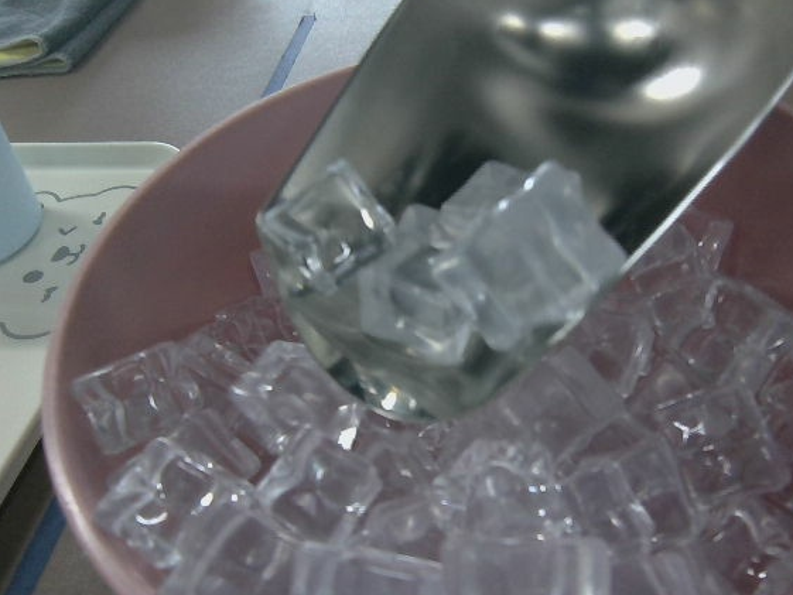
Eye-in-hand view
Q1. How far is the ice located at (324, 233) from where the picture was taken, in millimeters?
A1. 142 millimeters.

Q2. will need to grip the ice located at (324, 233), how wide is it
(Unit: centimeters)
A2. 2.5 centimeters.

